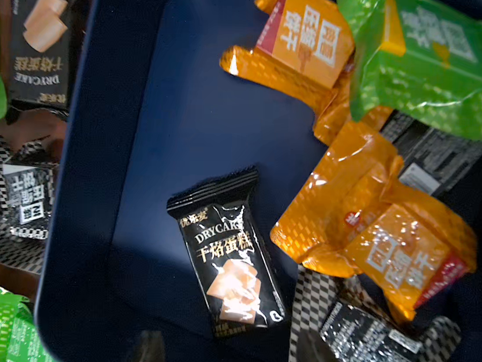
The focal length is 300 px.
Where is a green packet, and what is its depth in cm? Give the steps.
Position in the image: (432, 59)
Endpoints: (436, 128), (462, 14)
Apparent size = √((462 − 436)² + (128 − 14)²) = 117 px
Actual size ≈ 4.4 cm
Depth = focal length × actual size / apparent size = 300 × 4.4 / 117 = 11.3 cm
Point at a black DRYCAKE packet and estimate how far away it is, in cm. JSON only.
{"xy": [229, 258], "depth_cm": 15.8}
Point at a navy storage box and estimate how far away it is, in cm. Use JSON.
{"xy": [171, 124], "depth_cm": 17.1}
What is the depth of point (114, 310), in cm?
17.4
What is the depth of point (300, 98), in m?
0.156
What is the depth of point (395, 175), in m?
0.129
